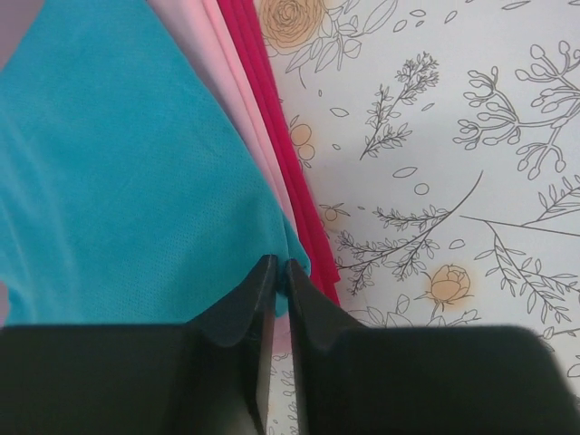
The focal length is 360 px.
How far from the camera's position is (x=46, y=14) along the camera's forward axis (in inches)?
7.29

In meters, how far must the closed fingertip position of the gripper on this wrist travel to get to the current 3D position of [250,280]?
0.04

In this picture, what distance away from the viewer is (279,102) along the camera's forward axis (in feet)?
0.63

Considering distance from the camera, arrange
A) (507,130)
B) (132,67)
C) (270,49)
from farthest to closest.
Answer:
(270,49), (132,67), (507,130)

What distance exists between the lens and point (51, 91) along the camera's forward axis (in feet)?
0.63

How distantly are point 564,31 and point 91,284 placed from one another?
9.68 inches

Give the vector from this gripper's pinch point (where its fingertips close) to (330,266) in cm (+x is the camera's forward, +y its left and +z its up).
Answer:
(3.6, -2.6, -0.6)

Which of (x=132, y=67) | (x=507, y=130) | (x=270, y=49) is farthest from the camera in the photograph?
(x=270, y=49)

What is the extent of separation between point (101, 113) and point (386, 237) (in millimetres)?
159

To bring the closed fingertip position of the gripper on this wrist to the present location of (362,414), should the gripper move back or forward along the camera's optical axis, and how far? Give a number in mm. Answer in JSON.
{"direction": "back", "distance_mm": 116}

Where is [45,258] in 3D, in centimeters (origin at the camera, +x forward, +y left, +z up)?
(20.9, 14.1, -2.3)

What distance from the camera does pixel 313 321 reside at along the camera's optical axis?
80mm

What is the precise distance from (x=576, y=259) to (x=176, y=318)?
177mm

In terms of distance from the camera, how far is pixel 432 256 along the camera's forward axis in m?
0.17

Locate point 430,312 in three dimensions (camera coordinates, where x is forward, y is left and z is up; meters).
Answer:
(0.175, -0.073, -0.045)

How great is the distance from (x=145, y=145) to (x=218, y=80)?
4.8cm

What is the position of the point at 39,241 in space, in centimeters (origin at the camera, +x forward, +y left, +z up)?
(21.0, 14.5, -1.2)

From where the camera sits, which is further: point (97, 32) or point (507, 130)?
point (97, 32)

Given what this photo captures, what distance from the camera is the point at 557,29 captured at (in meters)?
0.14

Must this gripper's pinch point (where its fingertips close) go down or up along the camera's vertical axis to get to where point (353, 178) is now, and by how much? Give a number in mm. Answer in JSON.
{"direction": "up", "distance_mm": 40}

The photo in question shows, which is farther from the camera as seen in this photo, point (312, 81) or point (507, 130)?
point (312, 81)

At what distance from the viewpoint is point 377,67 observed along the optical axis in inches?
6.75

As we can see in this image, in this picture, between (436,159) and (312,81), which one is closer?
(436,159)

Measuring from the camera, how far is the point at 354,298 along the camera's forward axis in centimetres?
19.2

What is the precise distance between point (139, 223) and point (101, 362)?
15.6cm

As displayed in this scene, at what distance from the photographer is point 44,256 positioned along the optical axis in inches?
8.25

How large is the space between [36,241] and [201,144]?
0.13m
